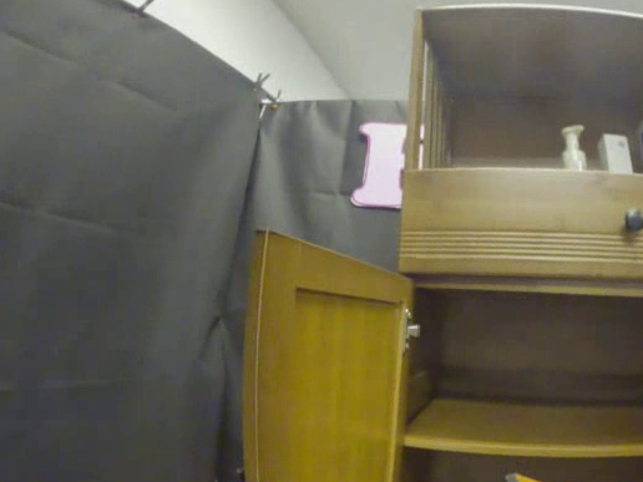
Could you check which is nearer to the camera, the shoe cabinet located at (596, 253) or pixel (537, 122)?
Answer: the shoe cabinet located at (596, 253)
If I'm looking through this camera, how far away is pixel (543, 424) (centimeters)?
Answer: about 47.3 cm
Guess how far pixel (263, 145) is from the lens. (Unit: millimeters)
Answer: about 1316 mm
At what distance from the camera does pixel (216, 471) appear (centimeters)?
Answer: about 87.4 cm
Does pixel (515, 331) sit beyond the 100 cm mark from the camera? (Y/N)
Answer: N
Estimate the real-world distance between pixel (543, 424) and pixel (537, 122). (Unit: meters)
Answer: about 0.734 m
